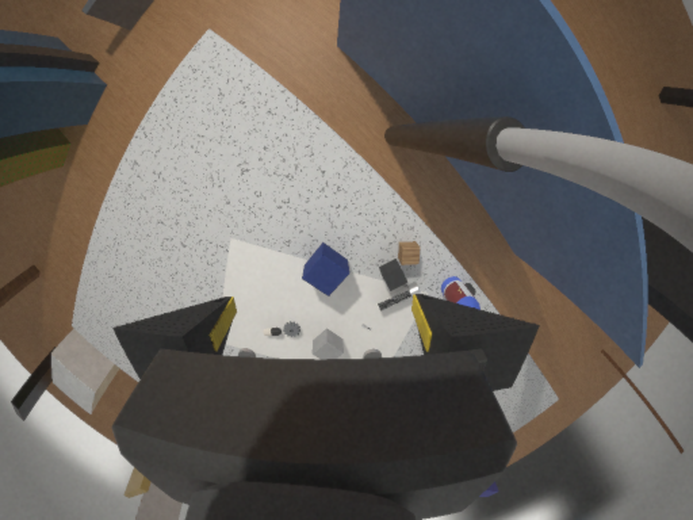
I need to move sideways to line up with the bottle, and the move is 20 cm to the right.
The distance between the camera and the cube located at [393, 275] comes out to 43 cm.
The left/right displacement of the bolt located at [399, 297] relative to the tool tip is 11 cm to the right.
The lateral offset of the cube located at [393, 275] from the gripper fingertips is 9 cm to the right.
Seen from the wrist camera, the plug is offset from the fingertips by 12 cm to the left.
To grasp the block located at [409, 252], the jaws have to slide right.
